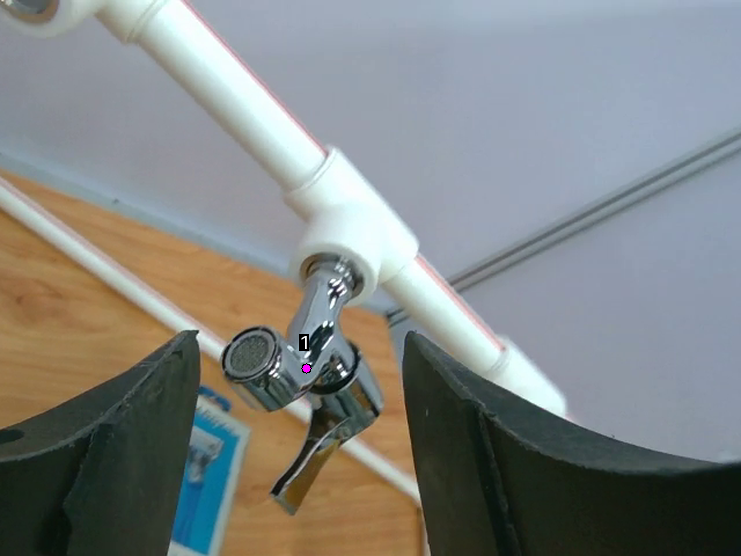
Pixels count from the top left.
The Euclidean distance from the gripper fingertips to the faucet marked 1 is 2.6 cm.
